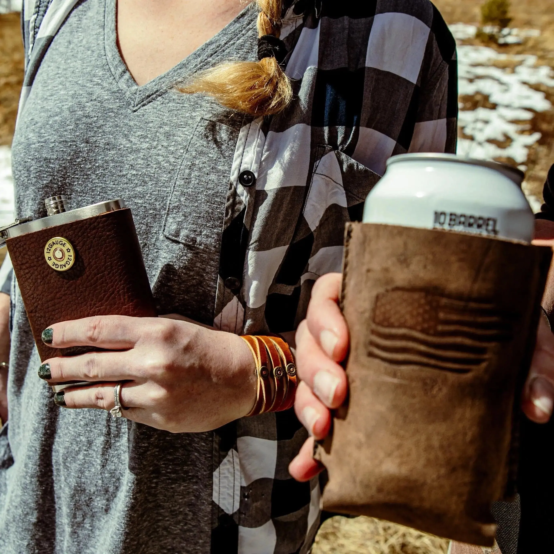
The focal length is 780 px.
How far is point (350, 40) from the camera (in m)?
0.481
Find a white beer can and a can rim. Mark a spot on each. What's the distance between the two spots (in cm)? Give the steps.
White beer can: at (452, 196), depth ~ 33.3 cm
Can rim: at (467, 161), depth ~ 33.5 cm
Offset in the image plane ~ 1.7 cm
Depth offset = 33.5 - 33.3 = 0.2 cm
Total distance = sqrt(offset in the image plane**2 + depth offset**2) = sqrt(1.7**2 + 0.2**2) = 1.7 cm
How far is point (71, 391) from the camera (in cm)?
45.3
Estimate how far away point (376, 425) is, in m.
0.344
